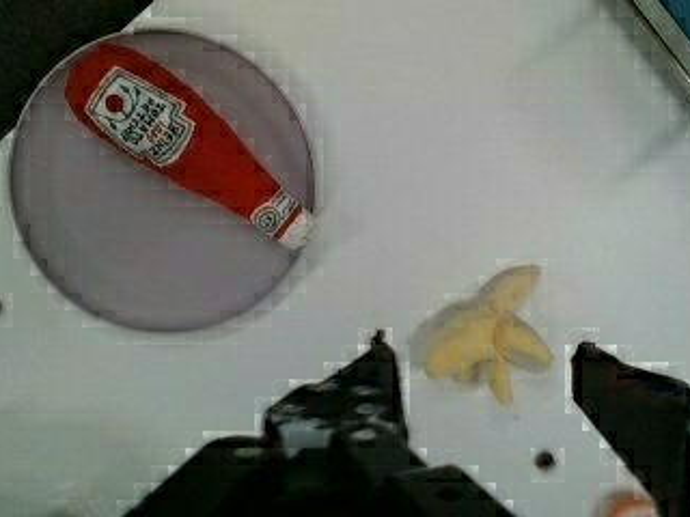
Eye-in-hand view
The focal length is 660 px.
Prompt: Give the pixel coordinates of a banana. (Use 'null' if it's out of view.)
Response: <488, 334>

Prompt: Is pixel <658, 466> or is pixel <527, 210> the farther one from the camera?
Response: Pixel <527, 210>.

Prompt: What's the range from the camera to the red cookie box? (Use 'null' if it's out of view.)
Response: null

